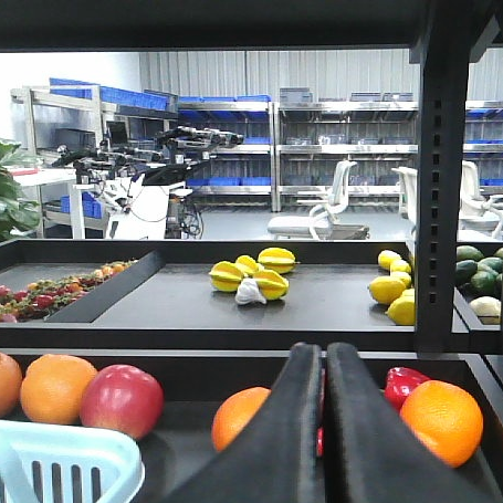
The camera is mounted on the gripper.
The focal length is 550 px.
Is the gripper going to be short of the basket at x=71, y=478 even after moving 49 cm in the direction it points? Answer yes or no.
=> no
you're the gripper. is the translucent handle at x=7, y=461 less than 60 cm from your fingertips? Answer yes or no.
=> yes
How far must the arm move sideways so the gripper is aligned with the basket at x=71, y=478? (Unit: centimetres) Tell me briefly.
=> Maybe 19.4 cm left.
up or down, tool frame, gripper line to the basket at x=71, y=478, how far
(Unit: centimetres) Tell me briefly.
=> Offset is 24.5 cm down.
